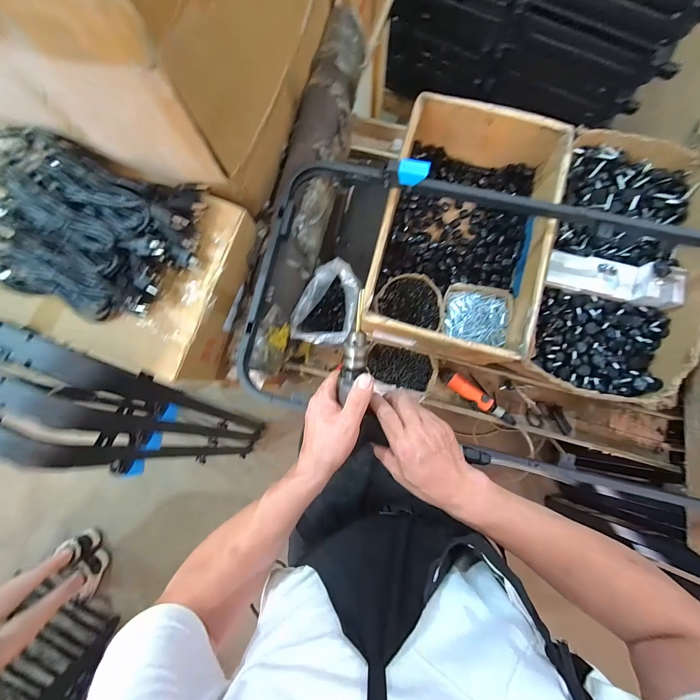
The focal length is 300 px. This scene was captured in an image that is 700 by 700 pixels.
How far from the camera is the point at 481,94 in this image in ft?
4.132

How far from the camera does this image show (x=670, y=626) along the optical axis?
28.7 centimetres

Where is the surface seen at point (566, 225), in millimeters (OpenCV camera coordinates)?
(536, -308, 749)

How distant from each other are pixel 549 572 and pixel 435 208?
78.1 cm

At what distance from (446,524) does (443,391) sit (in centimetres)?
45.9

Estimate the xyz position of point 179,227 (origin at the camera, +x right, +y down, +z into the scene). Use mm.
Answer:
(-295, -213, 525)

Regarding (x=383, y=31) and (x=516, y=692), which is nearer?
(x=516, y=692)

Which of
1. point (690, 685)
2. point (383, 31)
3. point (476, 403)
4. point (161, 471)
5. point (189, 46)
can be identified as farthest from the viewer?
point (161, 471)

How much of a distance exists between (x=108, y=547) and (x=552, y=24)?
2.747 m

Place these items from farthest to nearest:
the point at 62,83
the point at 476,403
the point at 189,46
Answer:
the point at 476,403
the point at 62,83
the point at 189,46

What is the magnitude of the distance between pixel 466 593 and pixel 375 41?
137.6 cm

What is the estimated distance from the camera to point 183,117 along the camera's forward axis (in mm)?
414

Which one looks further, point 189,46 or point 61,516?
point 61,516

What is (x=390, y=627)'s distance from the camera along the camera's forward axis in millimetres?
249

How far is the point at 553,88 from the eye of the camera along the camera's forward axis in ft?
5.384

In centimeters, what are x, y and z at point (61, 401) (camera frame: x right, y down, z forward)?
(-43.5, 7.8, 45.7)

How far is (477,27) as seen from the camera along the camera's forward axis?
4.417ft

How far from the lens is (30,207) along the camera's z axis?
534mm

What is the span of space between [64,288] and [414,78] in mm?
1851

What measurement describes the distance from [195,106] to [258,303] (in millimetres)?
298

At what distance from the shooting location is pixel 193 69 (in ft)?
1.285

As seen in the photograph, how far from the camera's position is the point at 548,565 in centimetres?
33.1

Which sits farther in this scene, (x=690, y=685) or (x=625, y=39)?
(x=625, y=39)
